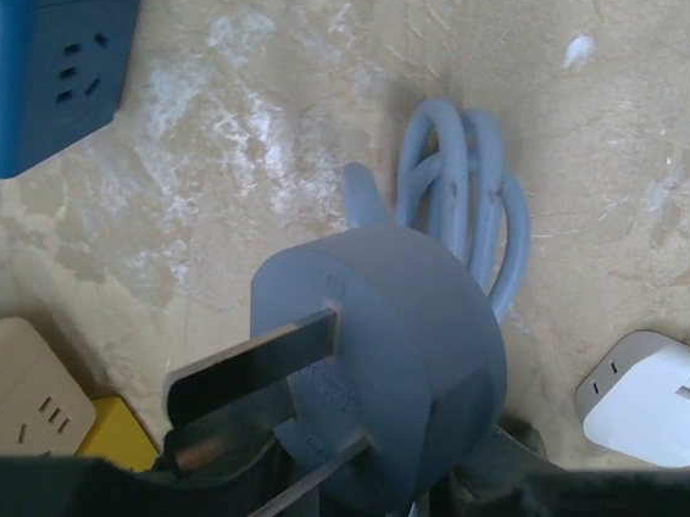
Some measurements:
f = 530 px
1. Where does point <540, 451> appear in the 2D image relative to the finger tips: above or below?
below
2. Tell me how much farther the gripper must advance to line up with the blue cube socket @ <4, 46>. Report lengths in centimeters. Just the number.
2.8
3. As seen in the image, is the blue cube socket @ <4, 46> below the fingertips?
no
